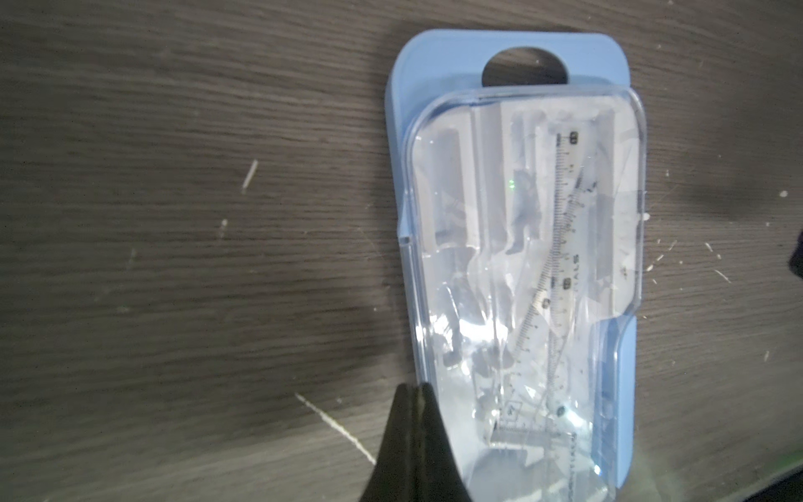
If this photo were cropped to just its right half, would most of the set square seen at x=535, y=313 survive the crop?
yes
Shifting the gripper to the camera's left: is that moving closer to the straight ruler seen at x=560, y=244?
no
